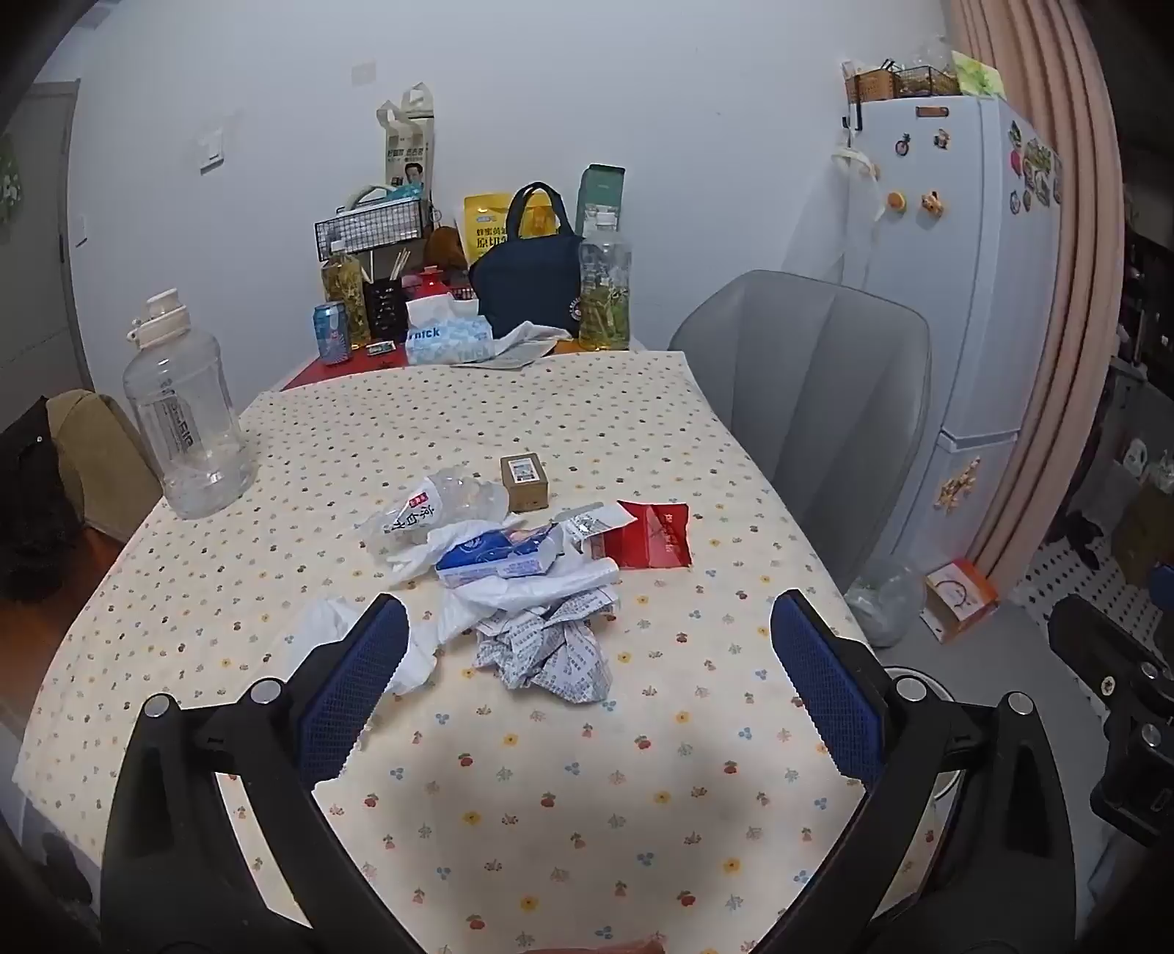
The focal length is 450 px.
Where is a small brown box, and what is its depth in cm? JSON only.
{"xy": [525, 481], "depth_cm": 34.6}
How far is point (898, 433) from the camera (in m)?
0.482
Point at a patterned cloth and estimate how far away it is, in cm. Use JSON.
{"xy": [514, 808], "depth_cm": 16.3}
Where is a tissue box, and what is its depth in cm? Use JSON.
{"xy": [441, 338], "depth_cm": 64.2}
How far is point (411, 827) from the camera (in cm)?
14.8
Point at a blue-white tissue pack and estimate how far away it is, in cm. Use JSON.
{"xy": [500, 558], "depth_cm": 26.1}
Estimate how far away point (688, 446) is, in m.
0.452
